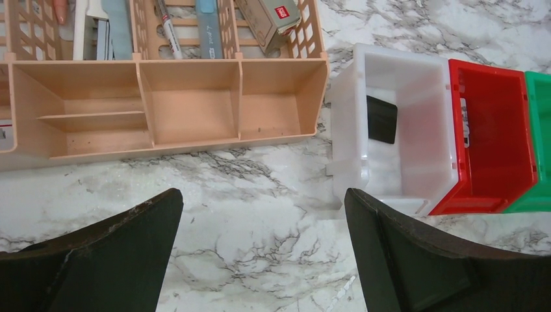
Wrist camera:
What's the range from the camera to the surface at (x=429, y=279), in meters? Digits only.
0.070

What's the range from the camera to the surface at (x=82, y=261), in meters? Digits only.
0.071

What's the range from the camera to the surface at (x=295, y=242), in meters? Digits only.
0.322

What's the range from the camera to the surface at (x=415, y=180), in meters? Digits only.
0.347

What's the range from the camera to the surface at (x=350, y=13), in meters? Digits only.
0.383

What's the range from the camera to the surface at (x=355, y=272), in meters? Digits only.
0.339

